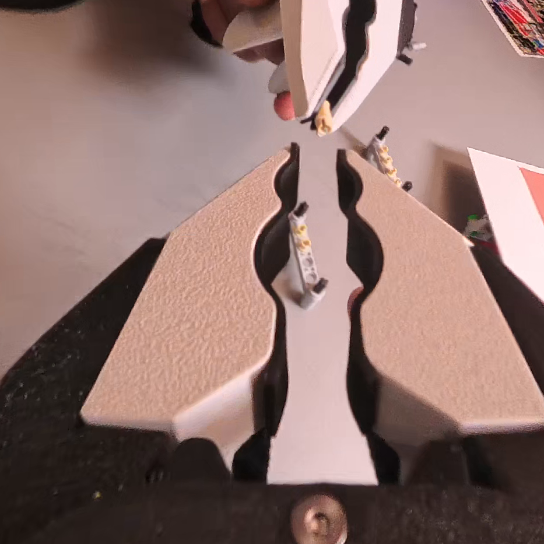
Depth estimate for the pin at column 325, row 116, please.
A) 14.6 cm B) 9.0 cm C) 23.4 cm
A) 14.6 cm
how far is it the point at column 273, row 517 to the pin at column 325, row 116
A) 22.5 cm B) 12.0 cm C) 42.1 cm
B) 12.0 cm
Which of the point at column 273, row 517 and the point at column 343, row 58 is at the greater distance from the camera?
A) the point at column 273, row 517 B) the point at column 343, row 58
B) the point at column 343, row 58
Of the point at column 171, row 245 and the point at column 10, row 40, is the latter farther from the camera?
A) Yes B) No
A) Yes
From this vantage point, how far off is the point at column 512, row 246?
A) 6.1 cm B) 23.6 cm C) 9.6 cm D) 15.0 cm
B) 23.6 cm
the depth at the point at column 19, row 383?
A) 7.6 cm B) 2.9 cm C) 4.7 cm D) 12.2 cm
A) 7.6 cm
